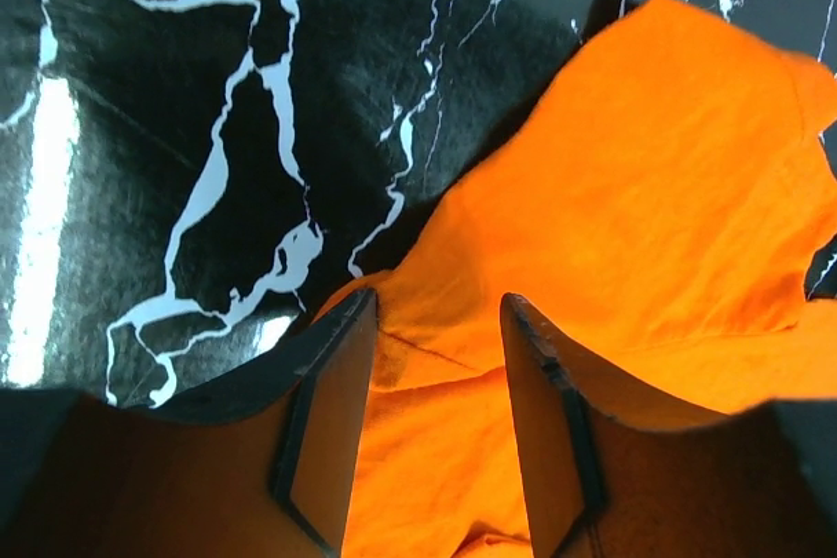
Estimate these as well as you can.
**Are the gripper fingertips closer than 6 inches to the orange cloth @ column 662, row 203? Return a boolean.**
True

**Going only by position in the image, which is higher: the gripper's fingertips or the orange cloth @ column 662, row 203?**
The orange cloth @ column 662, row 203

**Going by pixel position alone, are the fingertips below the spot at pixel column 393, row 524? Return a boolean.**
False

